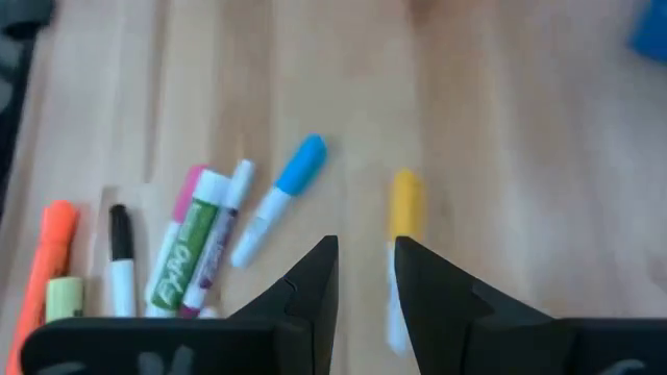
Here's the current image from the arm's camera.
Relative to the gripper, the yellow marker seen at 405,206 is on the right.
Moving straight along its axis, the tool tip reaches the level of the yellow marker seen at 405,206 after 58 mm.
